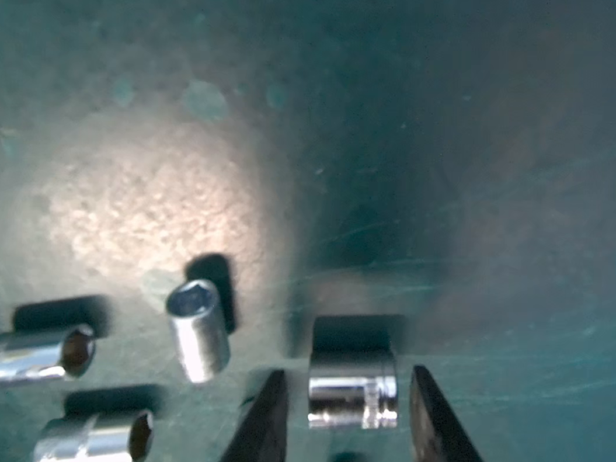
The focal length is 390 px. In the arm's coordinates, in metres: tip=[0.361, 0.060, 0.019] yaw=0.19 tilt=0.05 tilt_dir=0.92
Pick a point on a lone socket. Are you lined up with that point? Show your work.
Lone socket: pixel (353, 394)
Spot straight below the gripper: (358, 411)
Offset right in the picture ≈ -0.002 m
Offset up in the picture ≈ 0.007 m
Picture right, in the arm's axes = (cos(yaw), sin(yaw)) = (cos(0.19), sin(0.19)) = (0.982, 0.189)
Picture up, in the arm's axes = (-sin(yaw), cos(yaw)) = (-0.189, 0.982)
Move = offset right * picture right + offset up * picture up = -0.002 * (0.982, 0.189) + 0.007 * (-0.189, 0.982) = (-0.003, 0.006) m
New position = tip + move = (0.361, 0.060) + (-0.003, 0.006) = (0.358, 0.066) m
Length of the move = sqrt((-0.003)^2 + 0.006^2) = 0.007 m
Lined up (within 0.02 m)? 0.007 < 0.02, so yes
